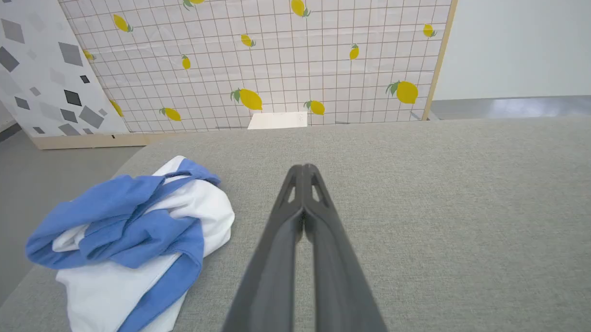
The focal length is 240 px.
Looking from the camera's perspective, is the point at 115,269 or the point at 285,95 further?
the point at 285,95

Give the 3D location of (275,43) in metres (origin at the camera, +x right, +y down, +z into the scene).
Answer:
(-0.066, -0.405, 0.752)

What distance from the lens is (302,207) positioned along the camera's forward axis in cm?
8.2

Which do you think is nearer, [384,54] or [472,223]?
[472,223]

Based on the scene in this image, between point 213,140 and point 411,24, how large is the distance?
2.321ft

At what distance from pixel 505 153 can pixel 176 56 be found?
3.023 ft

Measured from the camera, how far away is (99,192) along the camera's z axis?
0.184m

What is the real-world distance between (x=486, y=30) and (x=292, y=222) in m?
1.195

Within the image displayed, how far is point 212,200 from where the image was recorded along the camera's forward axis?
226mm

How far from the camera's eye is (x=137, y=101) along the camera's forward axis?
910mm

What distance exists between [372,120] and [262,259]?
93.7 centimetres

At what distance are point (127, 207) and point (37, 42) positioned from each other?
1079 mm

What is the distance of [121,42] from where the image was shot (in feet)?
2.495

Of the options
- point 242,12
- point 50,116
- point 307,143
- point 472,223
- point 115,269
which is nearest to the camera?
point 115,269

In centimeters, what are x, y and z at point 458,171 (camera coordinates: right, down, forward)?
(20.1, 0.7, 28.7)

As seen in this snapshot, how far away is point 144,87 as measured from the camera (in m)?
0.867

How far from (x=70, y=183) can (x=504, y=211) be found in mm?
1299

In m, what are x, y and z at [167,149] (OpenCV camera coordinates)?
(-0.222, -0.029, 0.403)

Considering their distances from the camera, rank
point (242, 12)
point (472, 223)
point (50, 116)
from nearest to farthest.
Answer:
point (472, 223)
point (242, 12)
point (50, 116)

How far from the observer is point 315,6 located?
0.680m

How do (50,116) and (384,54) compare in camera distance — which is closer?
(384,54)

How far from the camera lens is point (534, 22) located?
817 mm

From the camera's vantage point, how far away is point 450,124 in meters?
0.395
